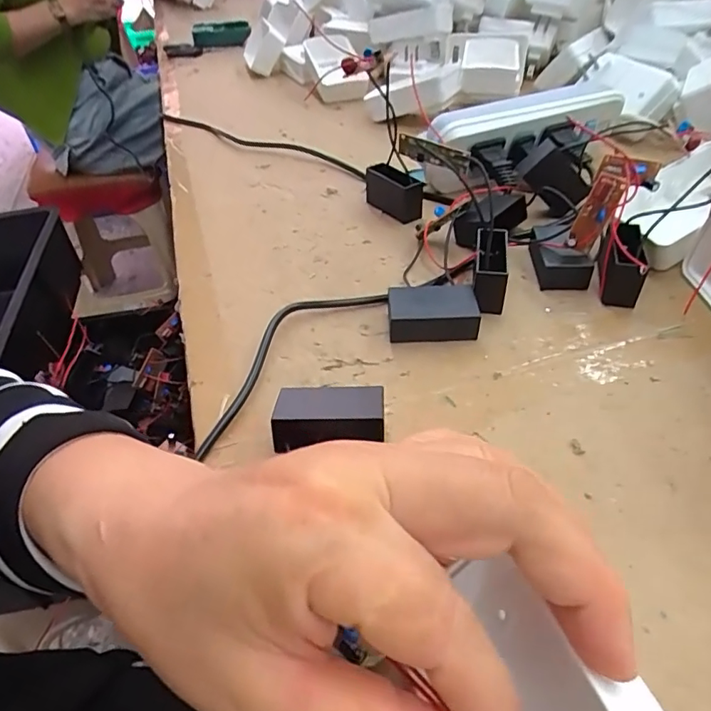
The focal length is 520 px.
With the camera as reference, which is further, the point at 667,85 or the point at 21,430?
the point at 667,85

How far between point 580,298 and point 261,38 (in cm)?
59.2

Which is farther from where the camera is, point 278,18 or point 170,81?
point 278,18

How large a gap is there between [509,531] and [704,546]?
5.11 inches

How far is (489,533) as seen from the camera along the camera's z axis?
118 millimetres

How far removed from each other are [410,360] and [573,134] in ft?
0.88

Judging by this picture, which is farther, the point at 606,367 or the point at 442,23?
the point at 442,23

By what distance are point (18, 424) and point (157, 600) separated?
125 mm

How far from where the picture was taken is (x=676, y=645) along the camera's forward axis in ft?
0.57

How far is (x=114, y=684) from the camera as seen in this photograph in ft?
1.16

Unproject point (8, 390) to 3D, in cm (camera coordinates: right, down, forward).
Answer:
(-16.1, 1.6, 24.1)

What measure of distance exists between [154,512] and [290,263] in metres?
0.24

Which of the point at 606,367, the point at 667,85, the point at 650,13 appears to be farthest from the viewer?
the point at 650,13

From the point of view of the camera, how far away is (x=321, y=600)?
106 mm

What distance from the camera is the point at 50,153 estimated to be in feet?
4.05

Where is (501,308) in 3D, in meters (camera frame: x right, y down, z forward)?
(0.085, -0.027, 0.302)

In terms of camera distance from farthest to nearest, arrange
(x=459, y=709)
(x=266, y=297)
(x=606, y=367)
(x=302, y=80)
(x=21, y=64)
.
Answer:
(x=21, y=64)
(x=302, y=80)
(x=266, y=297)
(x=606, y=367)
(x=459, y=709)

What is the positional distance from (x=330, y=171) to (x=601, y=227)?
0.802 feet

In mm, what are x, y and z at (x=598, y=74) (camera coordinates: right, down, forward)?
(233, -270, 499)

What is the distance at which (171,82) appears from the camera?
0.67 meters

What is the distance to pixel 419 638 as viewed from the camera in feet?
0.35

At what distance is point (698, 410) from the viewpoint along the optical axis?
24.4 centimetres

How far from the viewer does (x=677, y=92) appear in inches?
18.21
